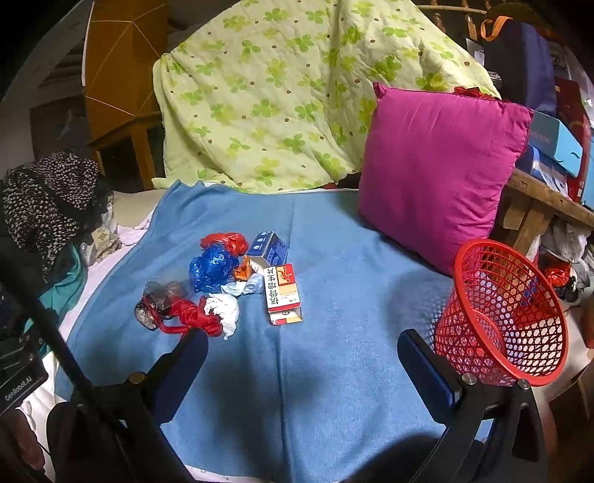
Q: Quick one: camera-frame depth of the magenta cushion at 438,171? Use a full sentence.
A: The camera sees the magenta cushion at 438,171 at a depth of 12.7 inches.
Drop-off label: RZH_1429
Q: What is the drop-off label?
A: The drop-off label is RZH_1429.
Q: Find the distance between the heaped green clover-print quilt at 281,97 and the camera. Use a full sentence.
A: Seen from the camera, the heaped green clover-print quilt at 281,97 lies at a depth of 32.7 inches.
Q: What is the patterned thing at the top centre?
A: A pale green leaf-print cloth
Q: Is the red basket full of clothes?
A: No, it looks empty.
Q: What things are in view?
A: Cushion, basket, blue cloth, patterned sheet, crumpled bags, small boxes, clothes, gripper
